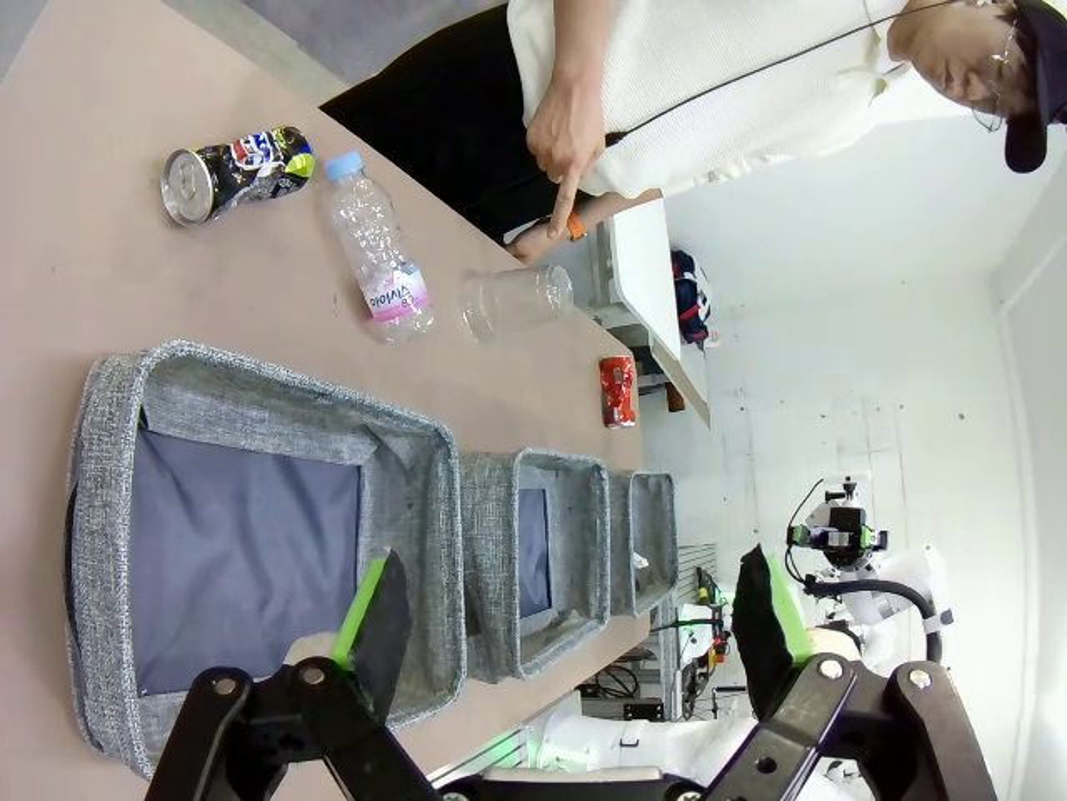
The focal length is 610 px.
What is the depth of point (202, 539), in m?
0.332
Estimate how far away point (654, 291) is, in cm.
162.3
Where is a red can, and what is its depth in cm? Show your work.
Location: (617, 367)
Endpoints: (617, 357), (619, 425)
Apparent size = sqrt((619 - 617)^2 + (425 - 357)^2) = 68 px
Real size: about 12.2 cm
Distance = focal length * real size / apparent size = 610 * 12.2 / 68 = 109.4 cm
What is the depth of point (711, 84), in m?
0.633
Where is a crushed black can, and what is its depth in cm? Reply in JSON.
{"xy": [212, 179], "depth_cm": 31.1}
